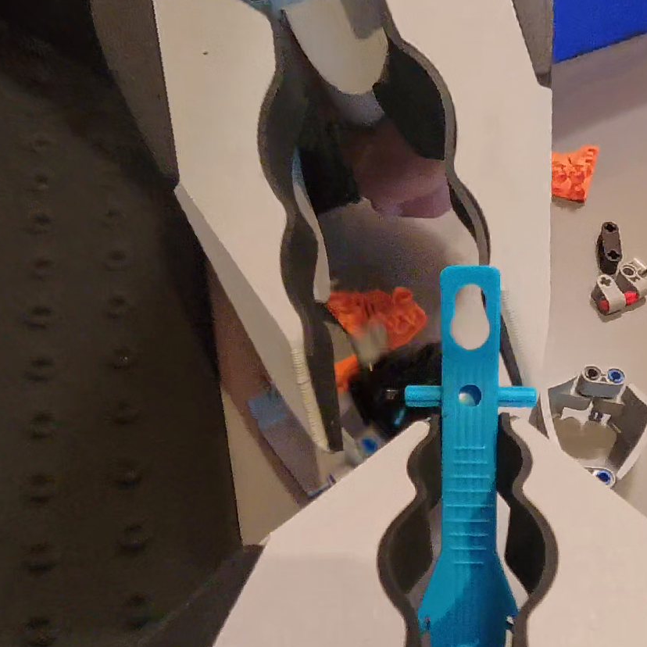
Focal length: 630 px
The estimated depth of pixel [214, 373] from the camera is 9.3 in.
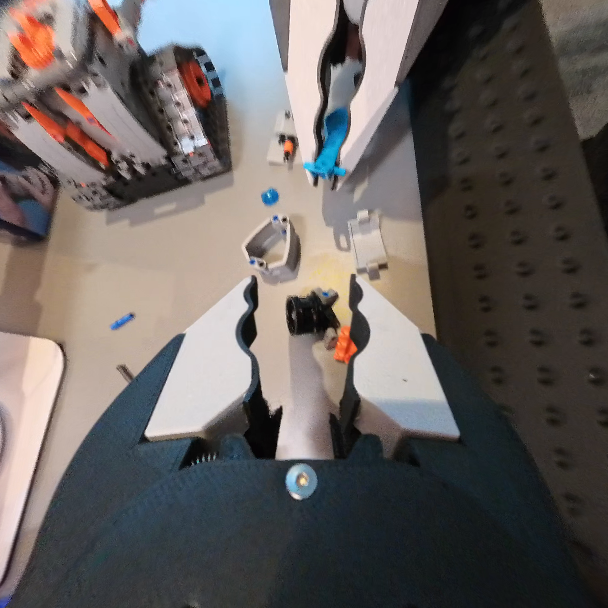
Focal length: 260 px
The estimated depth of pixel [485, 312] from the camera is 6.3 in.
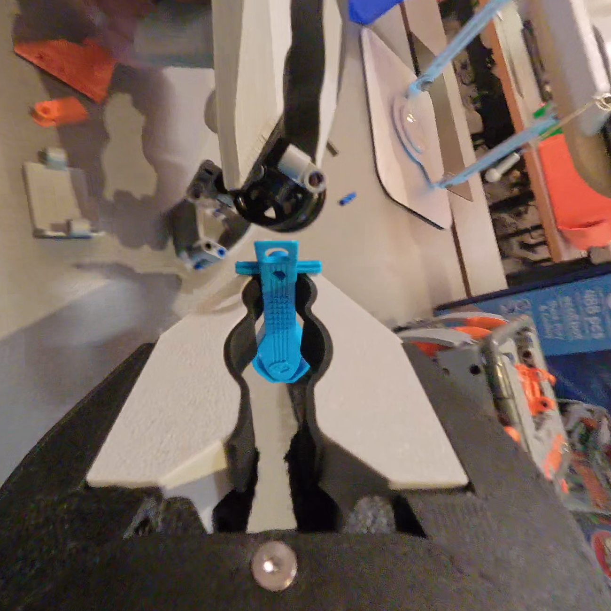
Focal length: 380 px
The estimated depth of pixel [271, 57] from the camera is 4.2 in.
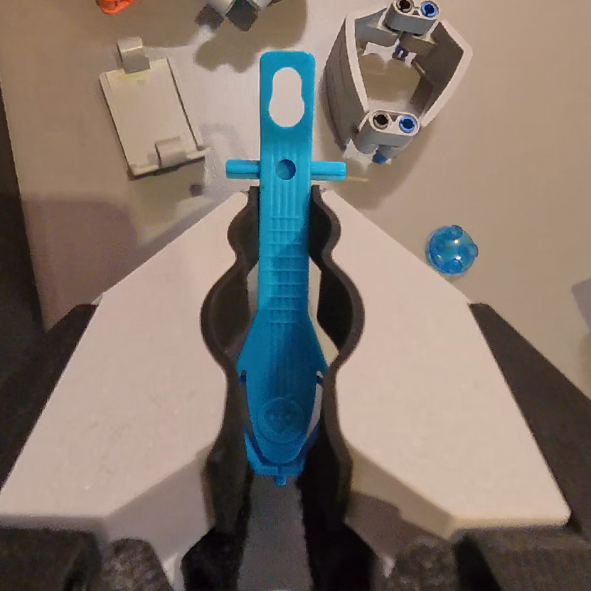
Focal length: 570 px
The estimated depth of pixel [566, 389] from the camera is 3.2 in.
